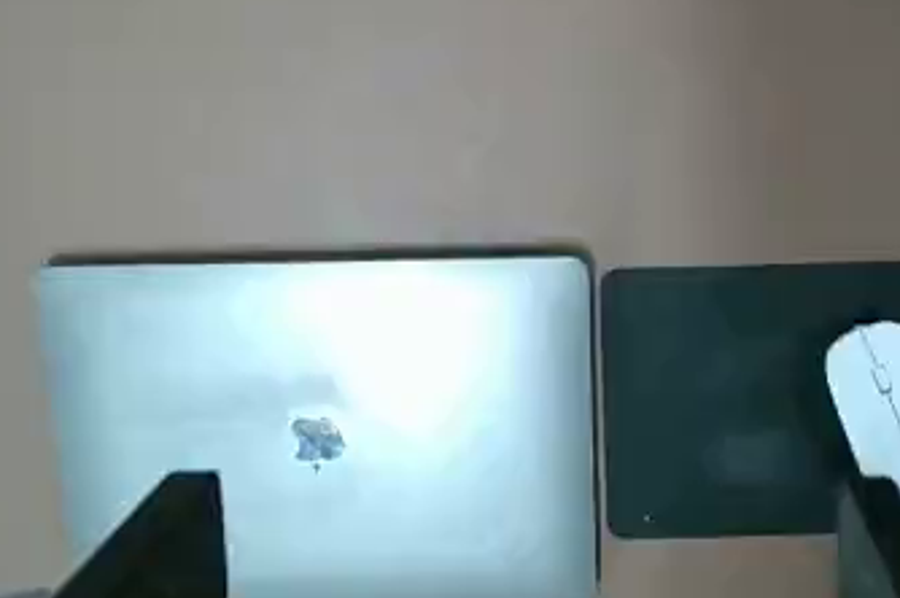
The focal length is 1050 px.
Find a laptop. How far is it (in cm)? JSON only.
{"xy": [389, 416], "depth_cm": 58.5}
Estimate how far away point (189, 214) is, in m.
0.574
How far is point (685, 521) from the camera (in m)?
0.604
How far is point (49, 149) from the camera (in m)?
0.567
